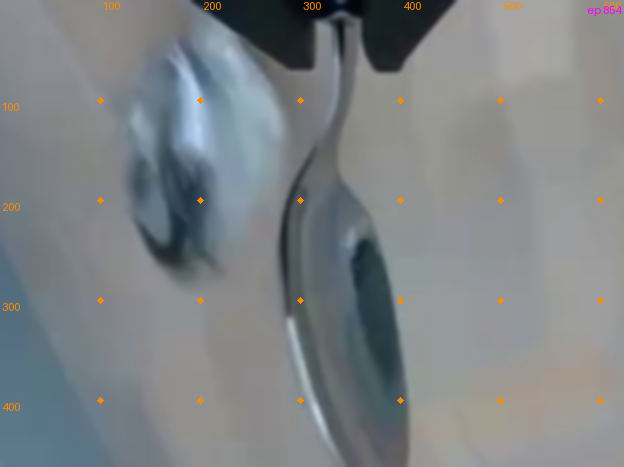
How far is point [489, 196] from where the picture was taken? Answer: Depth: 18.5 cm.
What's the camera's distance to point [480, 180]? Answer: It's 18.3 cm away.
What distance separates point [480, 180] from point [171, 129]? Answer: Roughly 7.5 cm.
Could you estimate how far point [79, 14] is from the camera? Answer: Close to 17.0 cm.
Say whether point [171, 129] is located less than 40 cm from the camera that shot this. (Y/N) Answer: Y
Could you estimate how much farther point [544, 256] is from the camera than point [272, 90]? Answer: 3.0 cm farther.
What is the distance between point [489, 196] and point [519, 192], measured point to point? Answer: Roughly 0.8 cm.
